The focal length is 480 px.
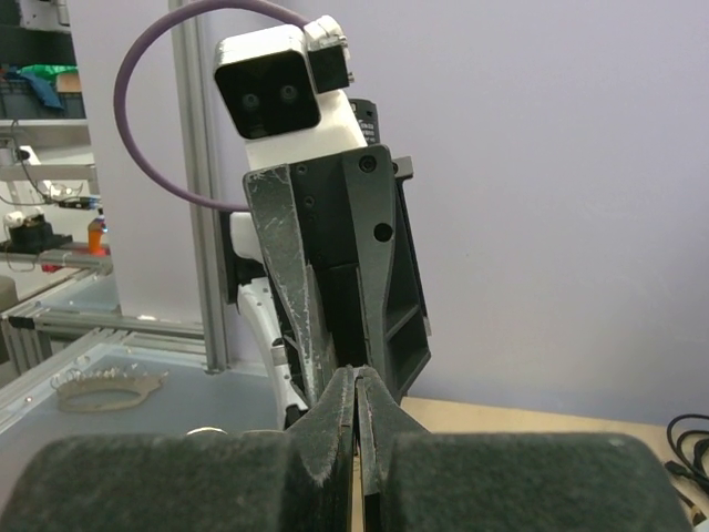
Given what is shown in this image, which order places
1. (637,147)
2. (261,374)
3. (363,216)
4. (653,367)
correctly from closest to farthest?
(363,216), (637,147), (653,367), (261,374)

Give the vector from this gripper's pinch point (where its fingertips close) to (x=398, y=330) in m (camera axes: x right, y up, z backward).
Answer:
(0.018, 0.000, -0.058)

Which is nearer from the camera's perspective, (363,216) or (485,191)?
(363,216)

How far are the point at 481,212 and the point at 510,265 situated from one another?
8.5cm

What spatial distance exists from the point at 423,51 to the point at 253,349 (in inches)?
20.17

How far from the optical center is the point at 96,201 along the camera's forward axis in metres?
1.360

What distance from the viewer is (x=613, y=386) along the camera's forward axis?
0.674m

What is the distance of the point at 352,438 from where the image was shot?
8.5cm

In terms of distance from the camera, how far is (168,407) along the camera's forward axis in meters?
0.693

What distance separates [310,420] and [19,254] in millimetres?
1647

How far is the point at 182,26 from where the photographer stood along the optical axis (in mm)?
635

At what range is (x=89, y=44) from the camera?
2.728 ft

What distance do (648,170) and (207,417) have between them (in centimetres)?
66.6

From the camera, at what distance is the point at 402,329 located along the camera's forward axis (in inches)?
8.61

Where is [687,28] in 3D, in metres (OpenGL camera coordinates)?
(0.376, 0.269, -0.534)

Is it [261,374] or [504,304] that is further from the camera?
[261,374]

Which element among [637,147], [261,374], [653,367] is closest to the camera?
[637,147]

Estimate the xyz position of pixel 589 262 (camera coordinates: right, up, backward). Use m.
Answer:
(0.315, 0.005, -0.636)

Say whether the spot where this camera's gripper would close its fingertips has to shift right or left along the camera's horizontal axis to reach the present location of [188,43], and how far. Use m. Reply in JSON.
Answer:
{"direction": "left", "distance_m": 0.220}

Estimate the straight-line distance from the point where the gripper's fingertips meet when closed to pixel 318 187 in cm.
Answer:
9.4

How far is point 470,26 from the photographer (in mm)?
589

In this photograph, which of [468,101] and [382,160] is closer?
[382,160]

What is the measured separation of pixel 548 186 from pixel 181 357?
2.103 ft

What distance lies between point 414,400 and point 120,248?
66.5cm

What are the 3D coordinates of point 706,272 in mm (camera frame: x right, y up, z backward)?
(454, -8, -605)

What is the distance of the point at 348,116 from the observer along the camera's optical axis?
0.236 metres

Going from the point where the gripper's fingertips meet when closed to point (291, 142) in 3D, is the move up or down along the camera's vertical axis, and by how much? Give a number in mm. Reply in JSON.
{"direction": "up", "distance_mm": 88}
